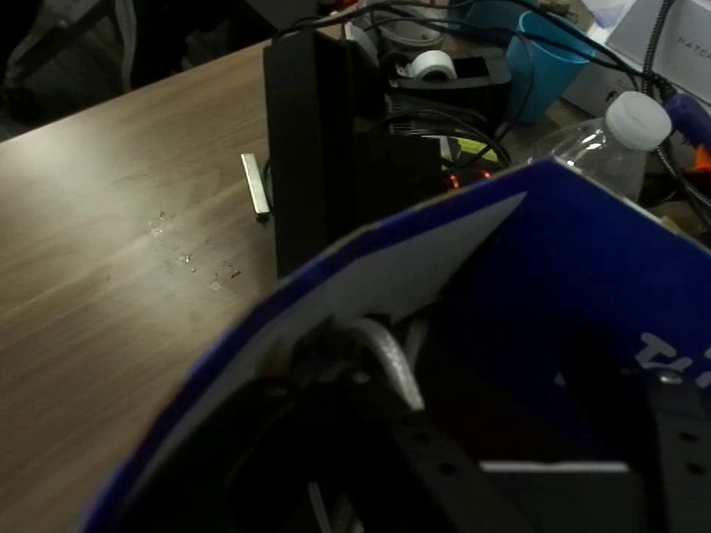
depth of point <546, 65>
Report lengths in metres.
0.48 metres
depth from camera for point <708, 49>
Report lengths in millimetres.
495 millimetres
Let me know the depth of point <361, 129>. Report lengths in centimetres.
48 centimetres
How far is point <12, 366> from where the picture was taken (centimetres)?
30 centimetres
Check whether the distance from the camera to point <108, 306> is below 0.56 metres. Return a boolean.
True
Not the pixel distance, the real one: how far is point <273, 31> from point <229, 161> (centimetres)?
53 centimetres
